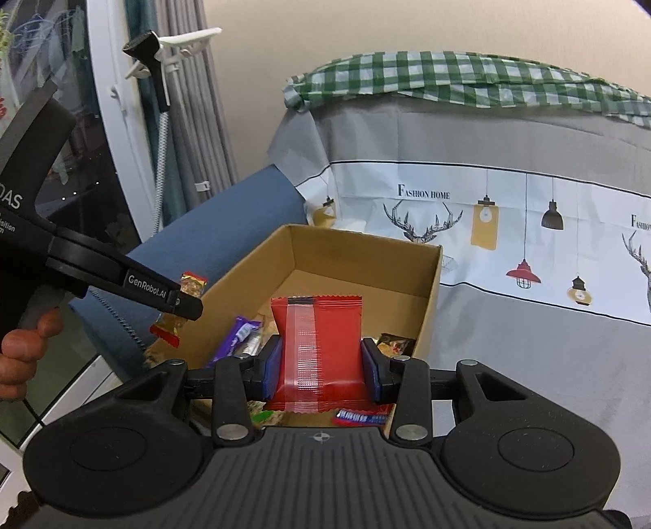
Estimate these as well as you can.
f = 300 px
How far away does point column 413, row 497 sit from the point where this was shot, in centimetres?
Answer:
4 centimetres.
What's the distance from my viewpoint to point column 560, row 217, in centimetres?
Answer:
50 centimetres.
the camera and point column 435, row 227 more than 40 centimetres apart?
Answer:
Yep.
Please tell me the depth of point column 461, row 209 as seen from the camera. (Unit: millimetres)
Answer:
625 millimetres.
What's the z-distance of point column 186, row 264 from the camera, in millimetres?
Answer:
430 millimetres.
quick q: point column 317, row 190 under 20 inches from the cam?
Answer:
Nope.
